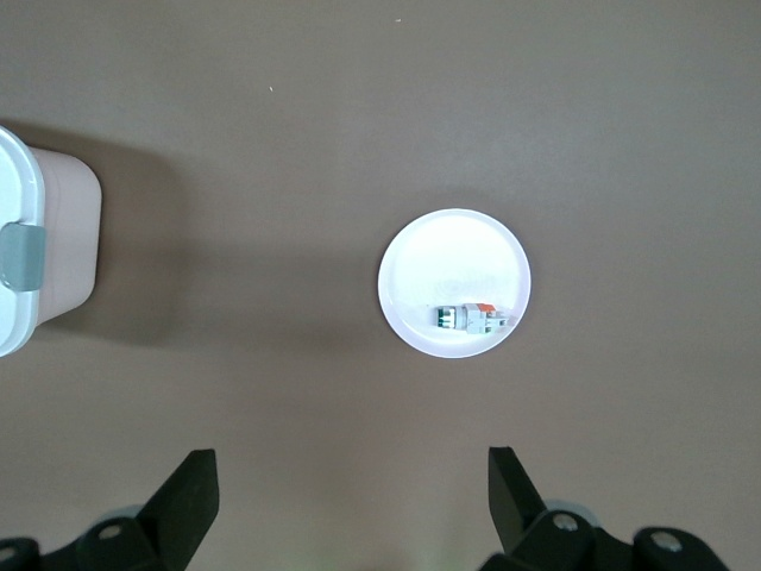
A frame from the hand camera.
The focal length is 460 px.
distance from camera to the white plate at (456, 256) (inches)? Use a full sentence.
From where the picture was taken, the white plate at (456, 256) is about 22.4 inches away.
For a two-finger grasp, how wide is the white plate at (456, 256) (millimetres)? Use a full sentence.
The real-world width of the white plate at (456, 256) is close to 186 millimetres.
